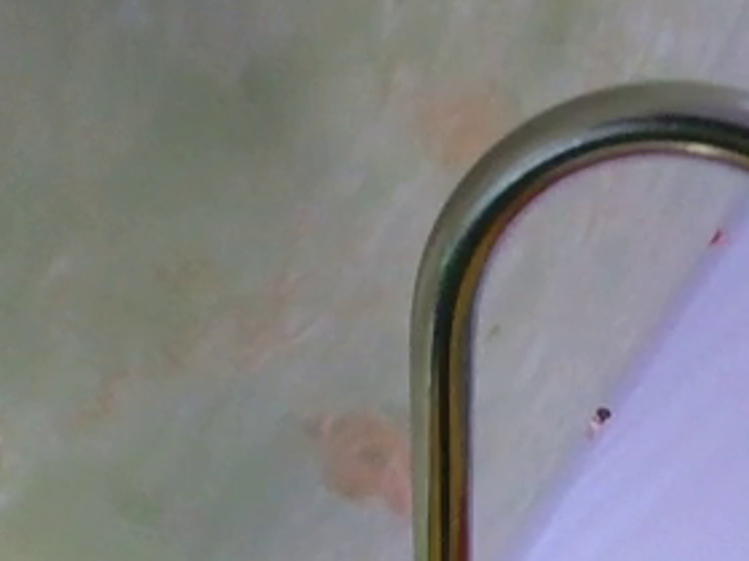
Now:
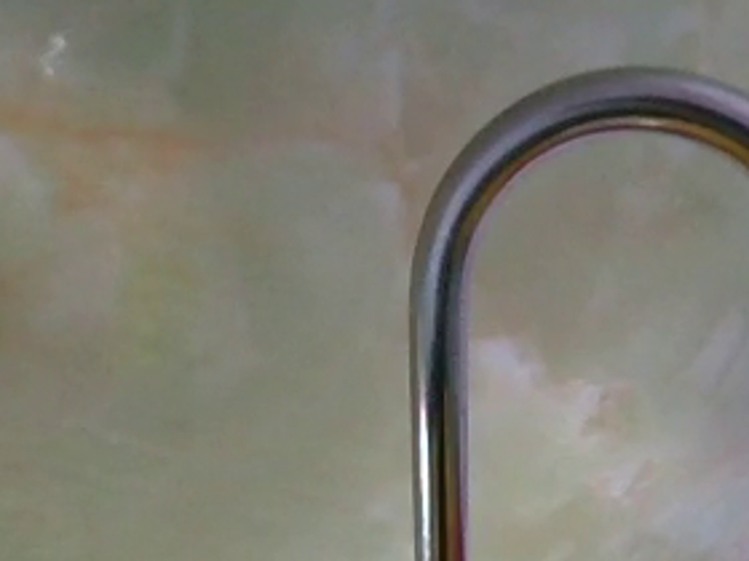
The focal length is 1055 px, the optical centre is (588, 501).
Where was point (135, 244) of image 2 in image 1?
out of view
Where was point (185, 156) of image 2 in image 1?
out of view
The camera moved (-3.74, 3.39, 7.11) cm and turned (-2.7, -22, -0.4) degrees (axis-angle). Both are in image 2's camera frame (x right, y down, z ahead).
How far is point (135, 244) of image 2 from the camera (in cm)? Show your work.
Same point in image 1: out of view, so can't triangulate
Depth ≈ 7.6 cm
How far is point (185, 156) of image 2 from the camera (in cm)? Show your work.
Same point in image 1: out of view, so can't triangulate
Depth ≈ 7.5 cm
